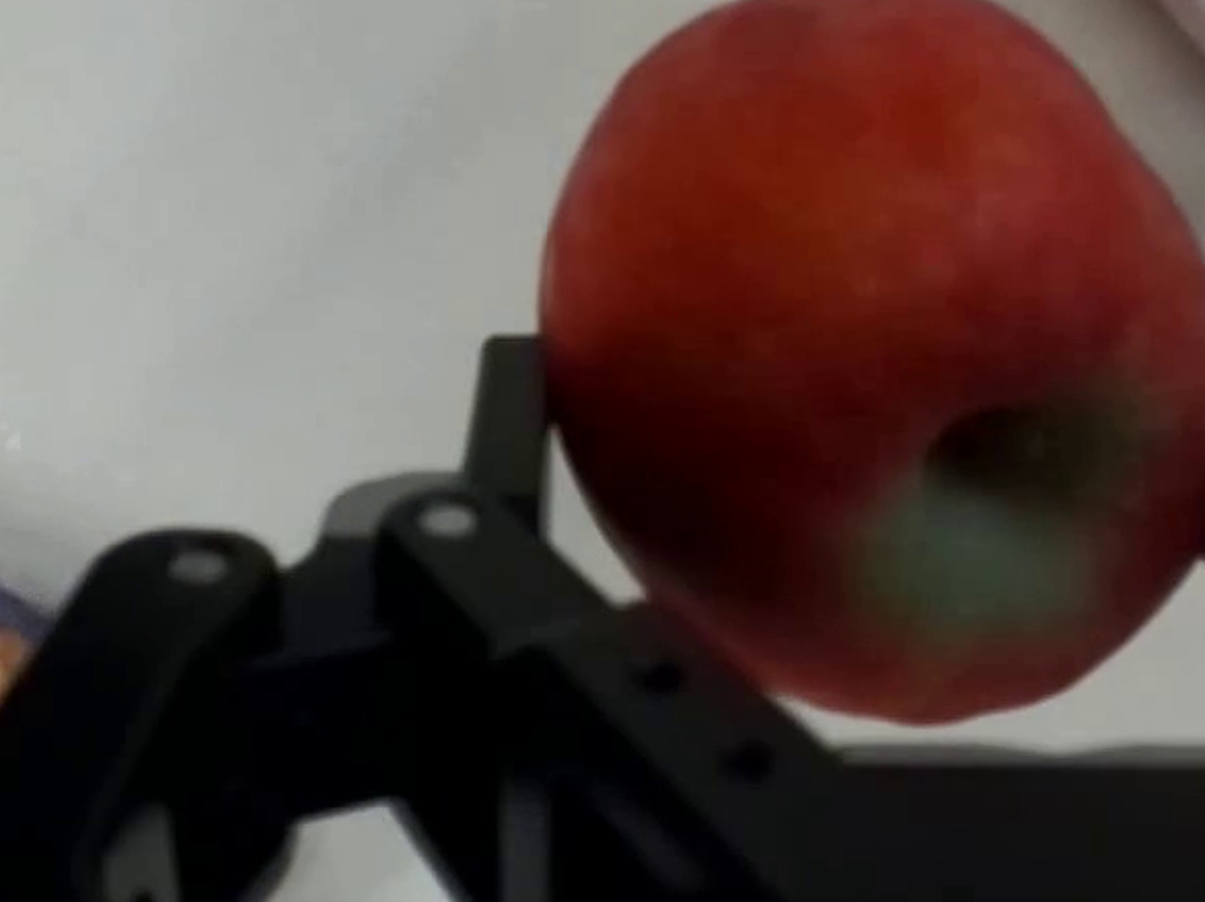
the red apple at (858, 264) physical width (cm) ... 6
